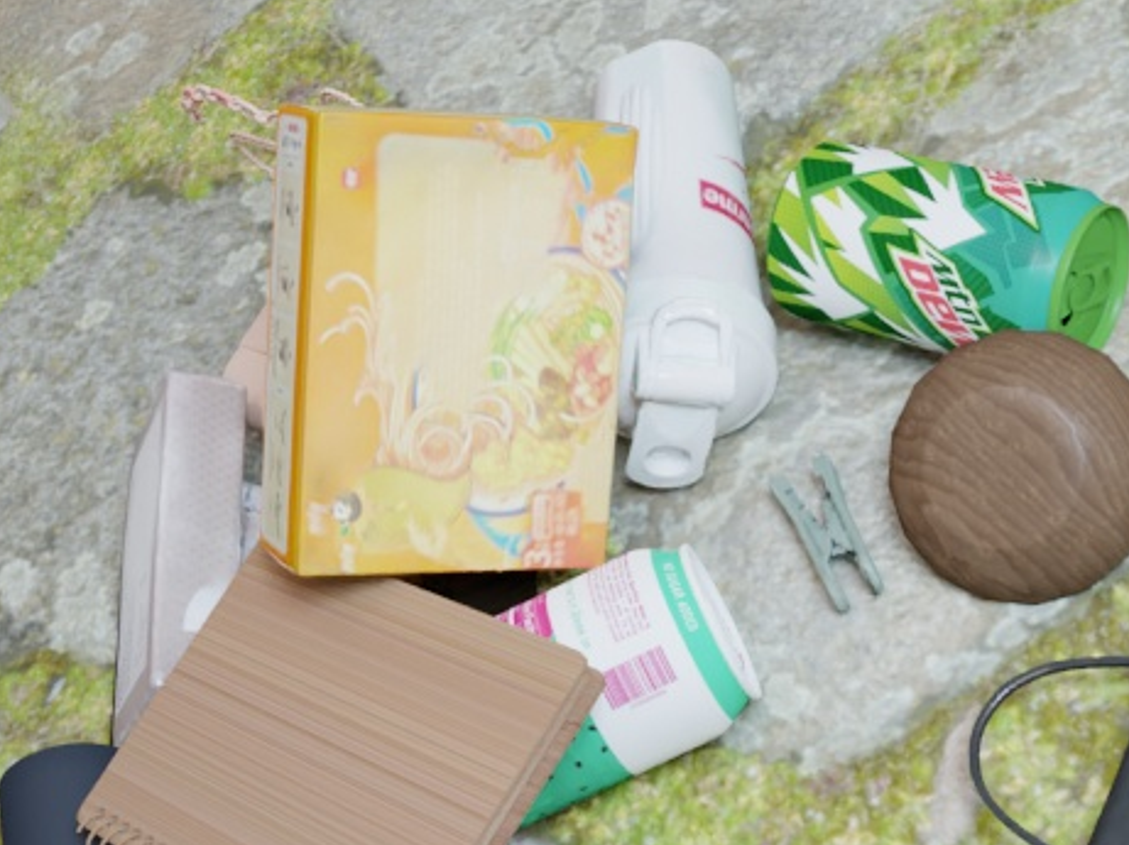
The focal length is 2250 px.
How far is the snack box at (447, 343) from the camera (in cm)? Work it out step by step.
Edges: (447, 114), (447, 572)
Actual size across the view ≈ 19.9 cm
Apparent size = 572 - 114 = 458 px
Distance = focal length × actual size / apparent size = 2250 × 19.9 / 458 = 97.8 cm
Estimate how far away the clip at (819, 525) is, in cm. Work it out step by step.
Edges: (780, 473), (847, 612)
Actual size across the view ≈ 6.9 cm
Apparent size = √((847 - 780)² + (612 - 473)²) = 154 px
Distance = focal length × actual size / apparent size = 2250 × 6.9 / 154 = 100.8 cm
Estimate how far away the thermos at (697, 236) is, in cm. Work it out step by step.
Edges: (658, 41), (694, 483)
Actual size across the view ≈ 21.2 cm
Apparent size = √((694 - 658)² + (483 - 41)²) = 443 px
Distance = focal length × actual size / apparent size = 2250 × 21.2 / 443 = 107.7 cm
